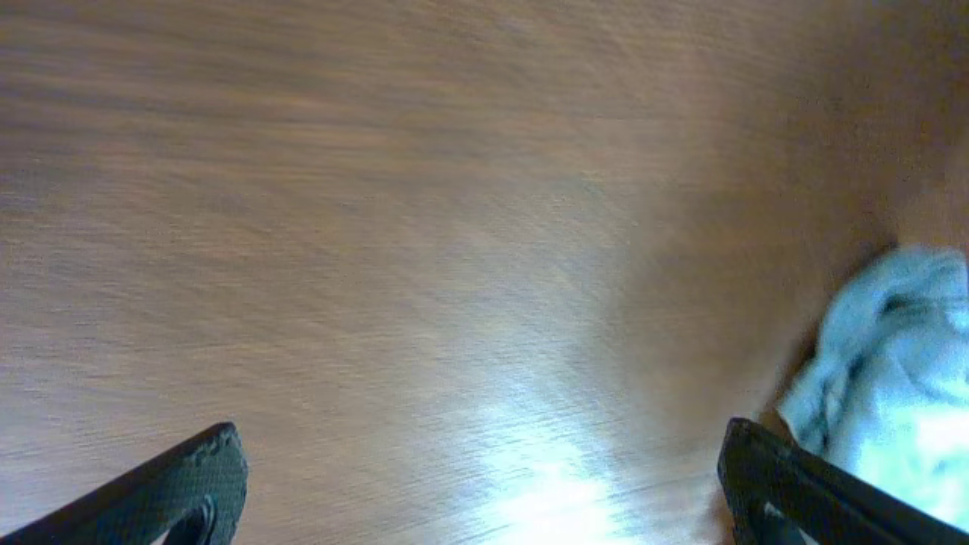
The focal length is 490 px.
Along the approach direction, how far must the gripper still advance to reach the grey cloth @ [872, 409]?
In the pointing direction, the distance still to close between the jaws and the grey cloth @ [872, 409] is 0.105 metres.
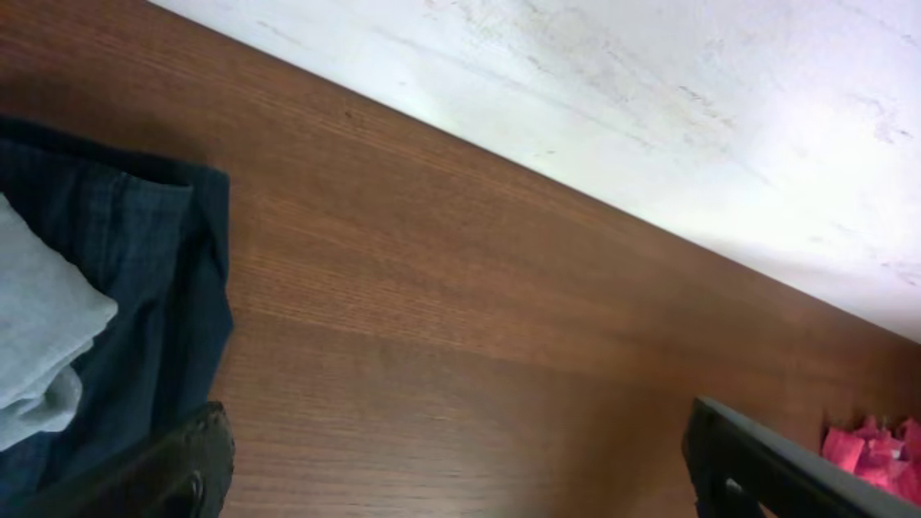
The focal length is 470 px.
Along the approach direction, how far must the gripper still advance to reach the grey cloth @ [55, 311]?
In the pointing direction, the distance still to close between the jaws and the grey cloth @ [55, 311] is 0.063 metres.
